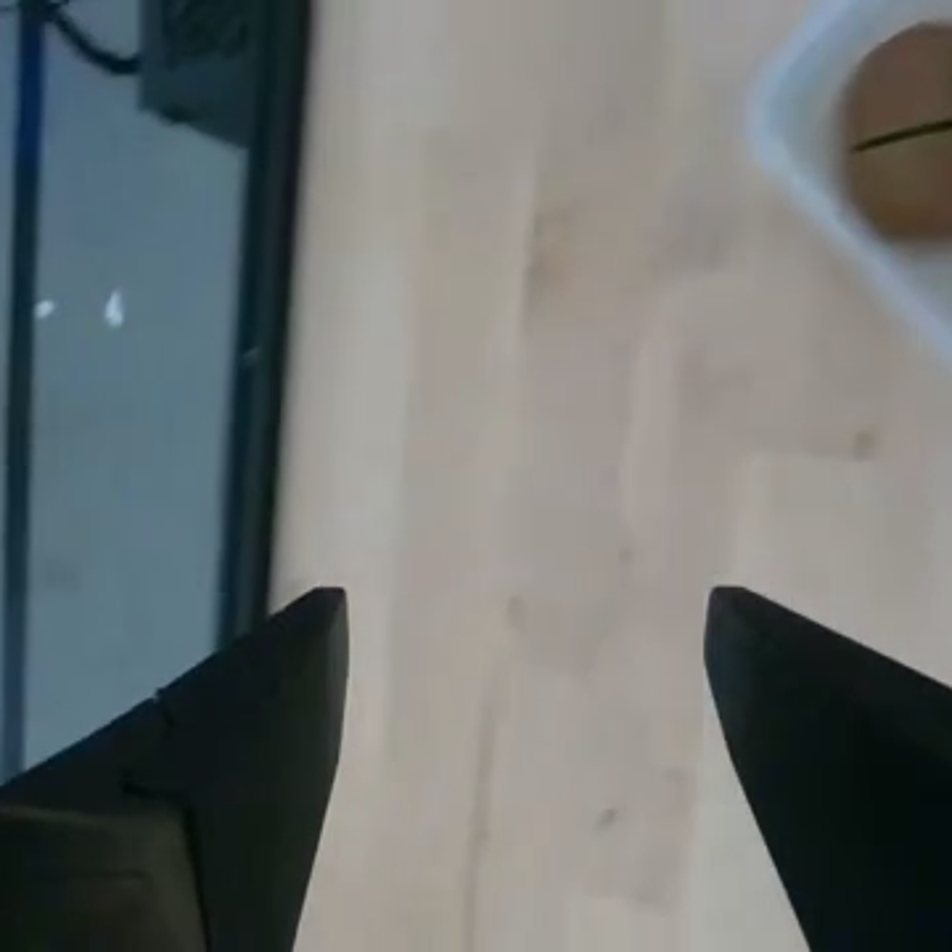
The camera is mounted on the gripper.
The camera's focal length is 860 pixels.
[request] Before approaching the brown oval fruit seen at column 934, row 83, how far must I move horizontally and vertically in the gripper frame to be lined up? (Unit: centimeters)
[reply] Right by 13.1 centimeters, then up by 8.1 centimeters
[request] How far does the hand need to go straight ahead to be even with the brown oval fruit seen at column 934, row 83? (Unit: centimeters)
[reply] 18.1 centimeters
